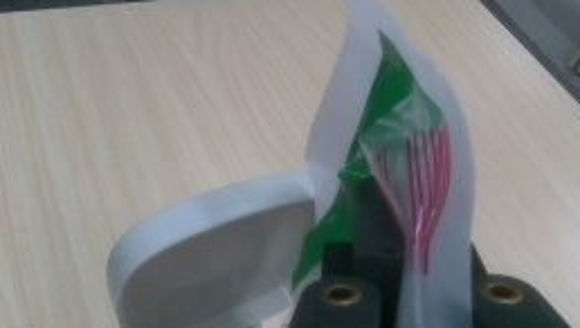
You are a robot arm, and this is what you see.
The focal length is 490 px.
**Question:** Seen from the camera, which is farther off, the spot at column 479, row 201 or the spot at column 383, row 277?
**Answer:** the spot at column 479, row 201

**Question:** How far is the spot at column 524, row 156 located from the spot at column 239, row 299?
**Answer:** 0.337 m

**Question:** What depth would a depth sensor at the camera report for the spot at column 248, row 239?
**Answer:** 0.145 m

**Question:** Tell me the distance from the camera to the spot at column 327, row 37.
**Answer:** 0.476 m

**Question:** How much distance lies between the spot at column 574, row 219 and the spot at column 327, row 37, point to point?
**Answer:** 0.278 m

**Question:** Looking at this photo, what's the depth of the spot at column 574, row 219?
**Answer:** 0.383 m

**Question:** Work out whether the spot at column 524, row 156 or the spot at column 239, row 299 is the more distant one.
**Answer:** the spot at column 524, row 156

